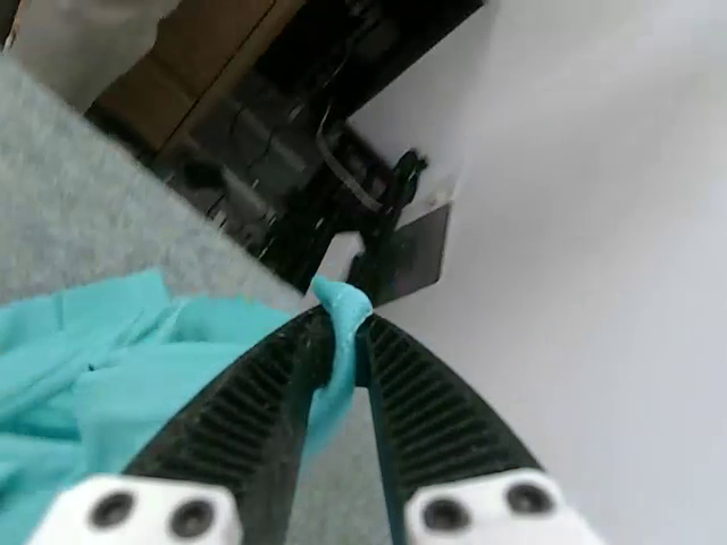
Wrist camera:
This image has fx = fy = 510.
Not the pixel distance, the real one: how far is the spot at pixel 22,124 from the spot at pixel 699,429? 26.6 in.
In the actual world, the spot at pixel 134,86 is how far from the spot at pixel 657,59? 43.3 in.
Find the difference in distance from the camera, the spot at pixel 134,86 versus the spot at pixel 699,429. 22.2 in.
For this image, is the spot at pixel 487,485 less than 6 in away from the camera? Yes.
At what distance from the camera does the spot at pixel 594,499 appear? 23.2 in.
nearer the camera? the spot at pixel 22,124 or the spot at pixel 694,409 The spot at pixel 22,124.
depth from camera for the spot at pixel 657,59 41.7 in.
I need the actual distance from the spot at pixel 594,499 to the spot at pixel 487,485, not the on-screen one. 24.2 in.
